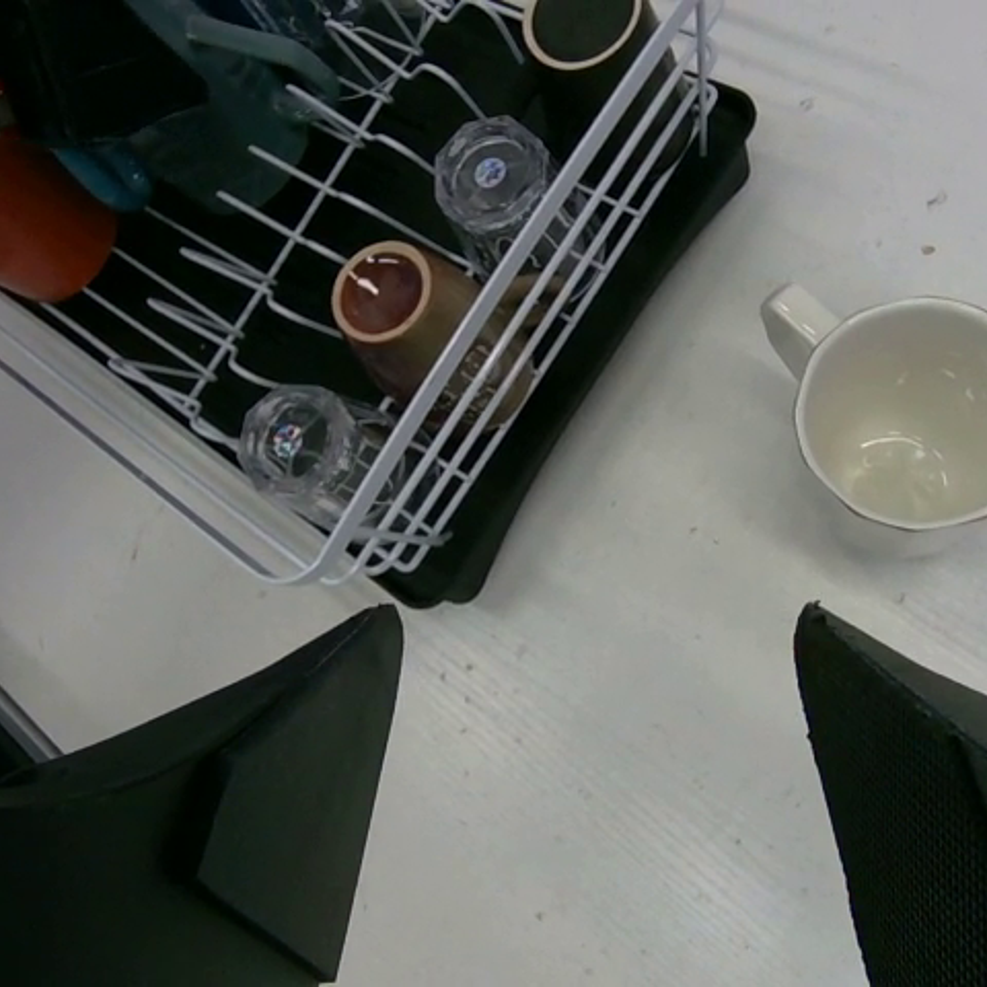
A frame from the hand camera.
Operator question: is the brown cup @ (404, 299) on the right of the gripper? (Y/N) N
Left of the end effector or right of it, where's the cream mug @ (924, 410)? Right, judging by the image.
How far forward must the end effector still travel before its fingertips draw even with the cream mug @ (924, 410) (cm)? About 16.0 cm, forward only.
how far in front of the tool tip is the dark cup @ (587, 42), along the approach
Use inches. Close to 9.9 in.
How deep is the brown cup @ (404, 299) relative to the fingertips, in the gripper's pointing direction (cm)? Close to 16.7 cm.
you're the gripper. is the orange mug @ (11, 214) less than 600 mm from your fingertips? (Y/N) Y
